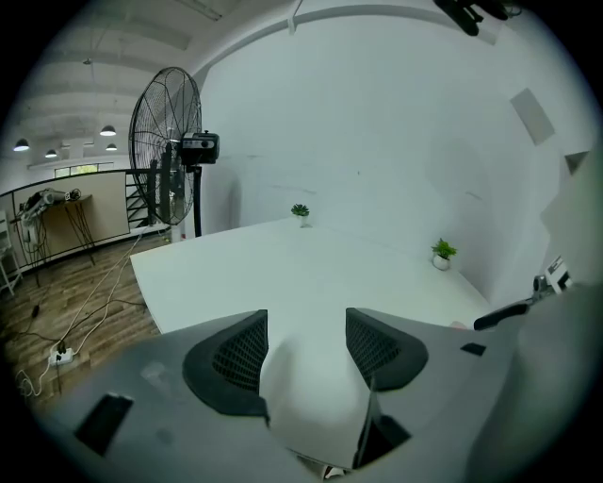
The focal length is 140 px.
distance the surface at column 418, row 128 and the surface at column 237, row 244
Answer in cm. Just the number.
72

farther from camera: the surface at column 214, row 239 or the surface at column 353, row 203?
surface at column 353, row 203

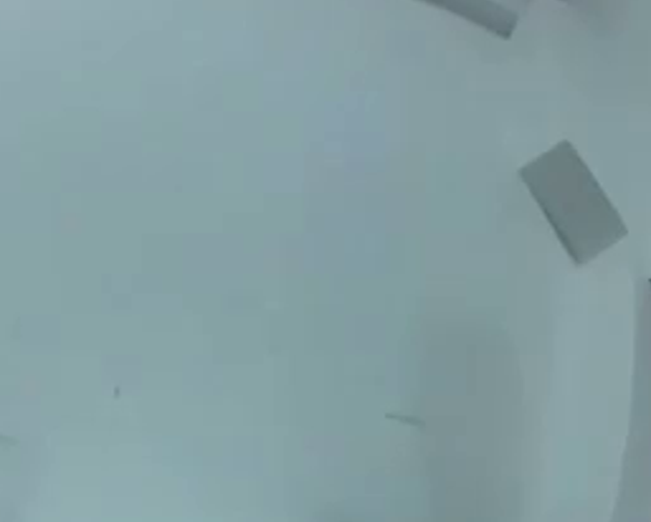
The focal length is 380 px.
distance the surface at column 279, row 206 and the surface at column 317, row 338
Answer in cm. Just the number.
23

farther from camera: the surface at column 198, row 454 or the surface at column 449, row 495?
surface at column 449, row 495

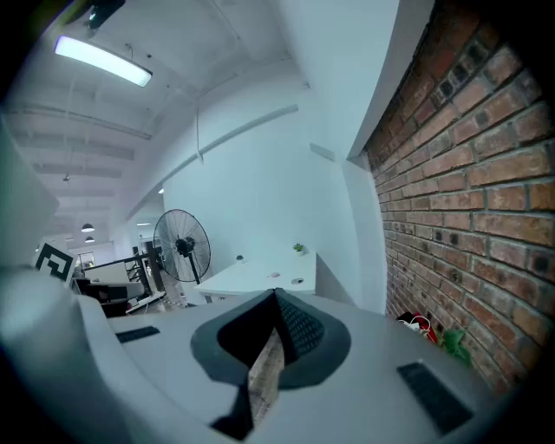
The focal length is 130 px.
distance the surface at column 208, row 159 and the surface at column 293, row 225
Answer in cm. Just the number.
124

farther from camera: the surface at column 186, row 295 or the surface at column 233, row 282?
surface at column 186, row 295

